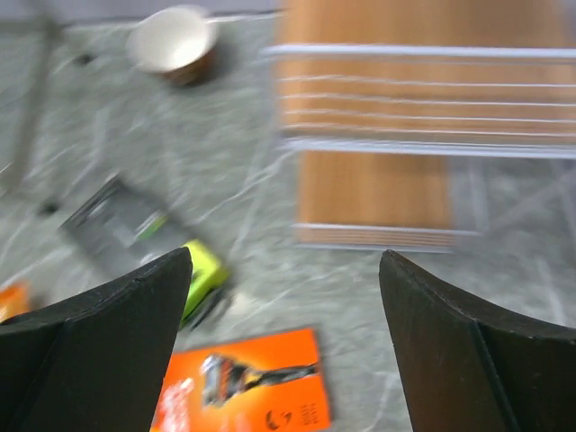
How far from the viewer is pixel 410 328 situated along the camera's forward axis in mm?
109

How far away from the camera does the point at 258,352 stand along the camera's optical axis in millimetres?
385

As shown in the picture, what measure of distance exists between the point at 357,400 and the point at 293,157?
1.013 ft

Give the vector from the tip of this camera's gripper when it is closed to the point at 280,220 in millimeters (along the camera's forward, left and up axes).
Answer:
(311, 14, 10)

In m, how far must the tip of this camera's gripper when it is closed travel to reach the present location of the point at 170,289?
0.046

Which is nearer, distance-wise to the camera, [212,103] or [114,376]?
[114,376]

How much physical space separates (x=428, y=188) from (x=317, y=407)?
0.290 m

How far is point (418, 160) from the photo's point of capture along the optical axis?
0.466 meters

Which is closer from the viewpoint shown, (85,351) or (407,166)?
(85,351)

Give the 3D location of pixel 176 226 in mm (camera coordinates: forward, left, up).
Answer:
(411, 137, -14)

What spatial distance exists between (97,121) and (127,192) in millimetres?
183

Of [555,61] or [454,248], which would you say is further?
[454,248]

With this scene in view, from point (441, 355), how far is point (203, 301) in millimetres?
350

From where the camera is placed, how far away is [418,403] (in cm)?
10.4

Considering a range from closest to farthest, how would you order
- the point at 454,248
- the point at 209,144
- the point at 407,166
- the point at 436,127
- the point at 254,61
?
the point at 436,127 < the point at 454,248 < the point at 407,166 < the point at 209,144 < the point at 254,61

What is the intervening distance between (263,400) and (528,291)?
1.076ft

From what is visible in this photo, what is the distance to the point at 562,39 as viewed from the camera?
22.3 cm

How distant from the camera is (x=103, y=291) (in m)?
0.098

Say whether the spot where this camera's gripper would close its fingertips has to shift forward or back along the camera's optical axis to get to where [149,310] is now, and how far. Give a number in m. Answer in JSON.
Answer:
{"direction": "back", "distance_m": 0.039}

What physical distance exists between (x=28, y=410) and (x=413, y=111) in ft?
0.703

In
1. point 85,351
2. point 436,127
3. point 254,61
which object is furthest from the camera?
point 254,61

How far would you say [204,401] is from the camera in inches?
14.61

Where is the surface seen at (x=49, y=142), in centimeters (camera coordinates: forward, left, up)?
(52.6, 37.0, 10.8)

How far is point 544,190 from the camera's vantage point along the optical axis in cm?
45.3

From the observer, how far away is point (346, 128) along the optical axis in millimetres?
209

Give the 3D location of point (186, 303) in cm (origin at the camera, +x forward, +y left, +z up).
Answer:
(38.4, 11.8, -9.8)

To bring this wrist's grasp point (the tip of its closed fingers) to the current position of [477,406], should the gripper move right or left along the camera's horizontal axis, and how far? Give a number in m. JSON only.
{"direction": "right", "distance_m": 0.042}
